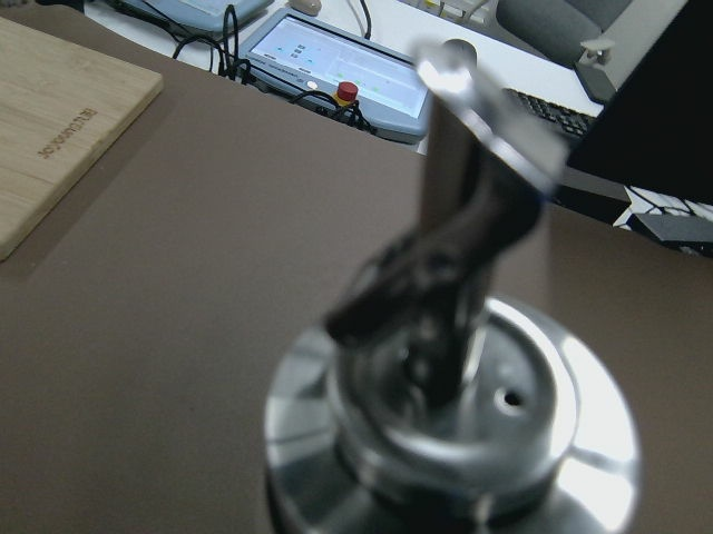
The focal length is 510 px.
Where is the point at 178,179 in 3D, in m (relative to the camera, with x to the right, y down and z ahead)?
(-0.148, -0.071, 0.425)

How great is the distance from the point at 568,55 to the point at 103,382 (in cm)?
193.6

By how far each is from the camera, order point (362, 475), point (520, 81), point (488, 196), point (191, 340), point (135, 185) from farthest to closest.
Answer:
point (520, 81)
point (135, 185)
point (191, 340)
point (362, 475)
point (488, 196)

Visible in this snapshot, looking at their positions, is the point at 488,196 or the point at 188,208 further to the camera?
the point at 188,208

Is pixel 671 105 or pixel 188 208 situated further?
pixel 671 105

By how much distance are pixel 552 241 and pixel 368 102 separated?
349mm

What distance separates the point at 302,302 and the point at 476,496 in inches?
9.79

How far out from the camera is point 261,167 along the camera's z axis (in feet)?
1.520

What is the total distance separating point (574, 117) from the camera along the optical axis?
90.1cm

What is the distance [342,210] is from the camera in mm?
457

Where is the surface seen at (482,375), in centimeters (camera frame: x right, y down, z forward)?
(4.1, 3.6, 16.9)

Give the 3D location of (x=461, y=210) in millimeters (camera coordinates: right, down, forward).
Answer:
(25, -13, 125)

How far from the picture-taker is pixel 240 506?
10.97 inches

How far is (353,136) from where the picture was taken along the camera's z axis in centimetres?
53.5

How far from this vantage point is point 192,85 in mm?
514

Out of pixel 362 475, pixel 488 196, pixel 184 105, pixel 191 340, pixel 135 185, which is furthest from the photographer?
pixel 184 105

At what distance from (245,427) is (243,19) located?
2.284 ft

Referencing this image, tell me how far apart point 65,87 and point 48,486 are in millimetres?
328

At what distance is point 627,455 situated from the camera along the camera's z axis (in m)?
0.160

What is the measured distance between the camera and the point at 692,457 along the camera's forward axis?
1.267ft

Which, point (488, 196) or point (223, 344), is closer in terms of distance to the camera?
point (488, 196)

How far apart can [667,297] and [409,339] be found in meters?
0.456

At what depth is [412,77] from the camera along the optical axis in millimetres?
817
